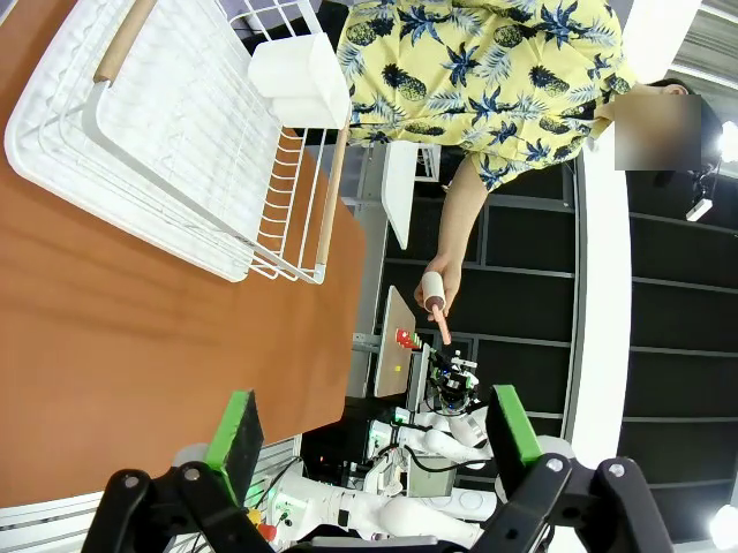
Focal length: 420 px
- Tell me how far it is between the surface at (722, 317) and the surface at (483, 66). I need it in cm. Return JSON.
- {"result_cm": 416.7}
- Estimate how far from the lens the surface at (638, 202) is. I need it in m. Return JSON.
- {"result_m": 3.520}
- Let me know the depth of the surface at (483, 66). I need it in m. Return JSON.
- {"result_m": 0.779}
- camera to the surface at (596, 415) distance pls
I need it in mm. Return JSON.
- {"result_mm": 3271}
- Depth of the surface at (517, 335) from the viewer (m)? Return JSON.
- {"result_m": 3.748}
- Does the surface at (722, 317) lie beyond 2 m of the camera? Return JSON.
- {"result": true}
